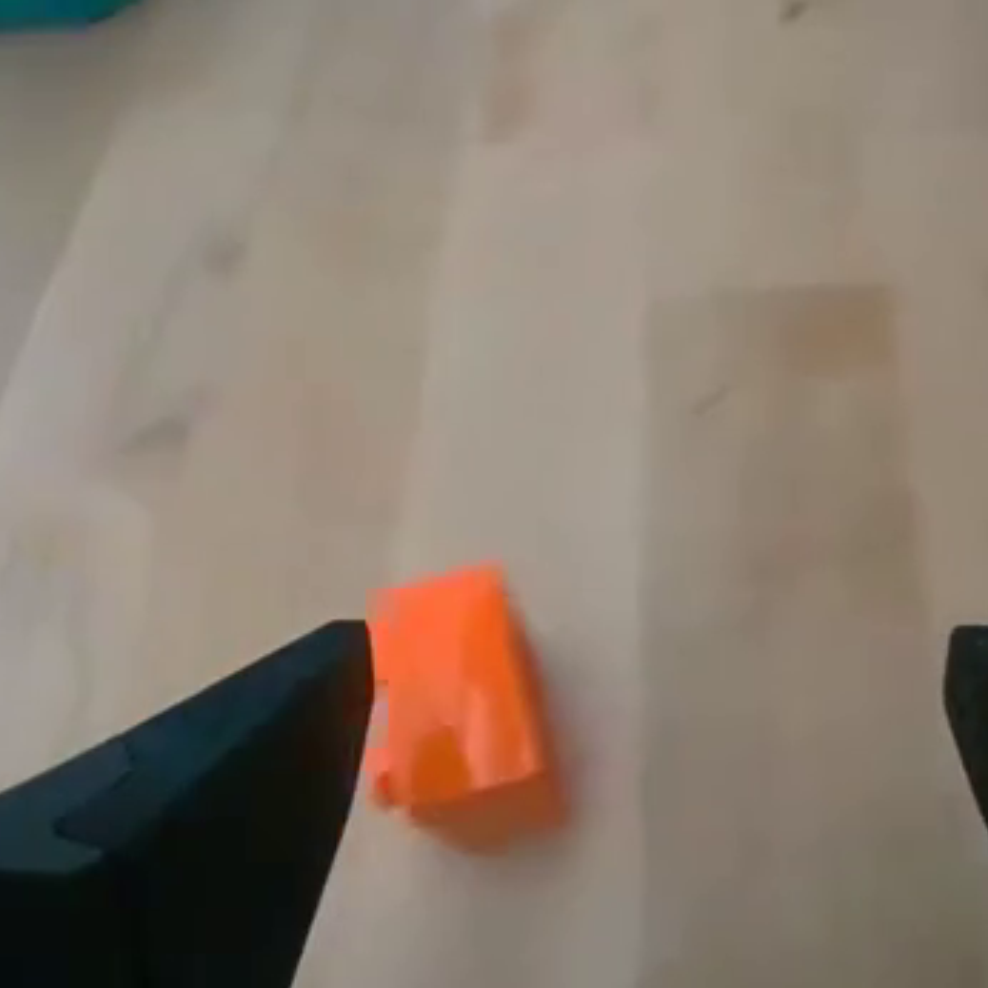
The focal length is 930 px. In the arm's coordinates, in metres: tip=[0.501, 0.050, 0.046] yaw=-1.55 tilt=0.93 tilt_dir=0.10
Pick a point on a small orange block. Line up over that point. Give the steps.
Small orange block: at (452, 695)
Going straight down, the gripper lands at: (673, 788)
Gap right in the picture ≈ -0.029 m
Gap up in the picture ≈ 0.006 m
Picture right, in the arm's axes = (cos(yaw), sin(yaw)) = (cos(-1.55), sin(-1.55)) = (0.021, -1.000)
Picture up, in the arm's axes = (-sin(yaw), cos(yaw)) = (1.000, 0.021)
Move = gap right * picture right + gap up * picture up = -0.029 * (0.021, -1.000) + 0.006 * (1.000, 0.021) = (0.005, 0.029) m
Goal = tip + move = (0.501, 0.050) + (0.005, 0.029) = (0.506, 0.079) m
Length of the move = sqrt(0.005^2 + 0.029^2) = 0.029 m
Lined up before the move (within 0.02 m)? 0.029 >= 0.02, so no
